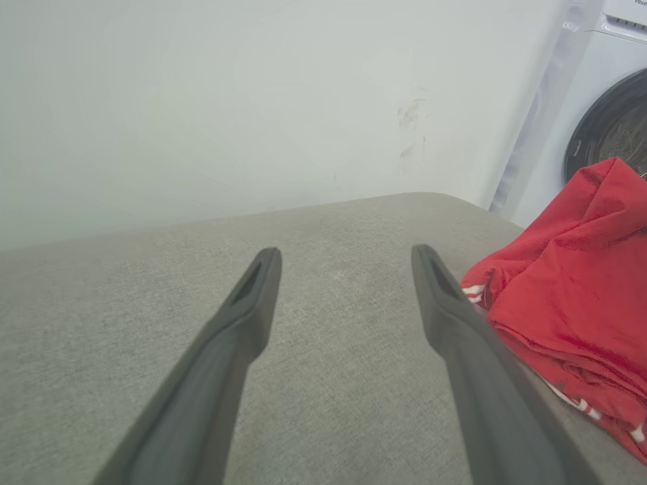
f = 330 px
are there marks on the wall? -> Yes, there are a few brownish smudges on it.
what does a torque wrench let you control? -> how tightly a fastener is turned
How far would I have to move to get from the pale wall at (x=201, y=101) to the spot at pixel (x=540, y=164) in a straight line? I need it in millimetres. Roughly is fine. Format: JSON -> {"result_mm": 939}
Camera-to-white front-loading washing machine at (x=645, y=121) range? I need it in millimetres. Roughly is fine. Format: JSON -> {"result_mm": 816}
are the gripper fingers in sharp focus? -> no, they look a bit blurry
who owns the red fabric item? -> can't tell from the photo
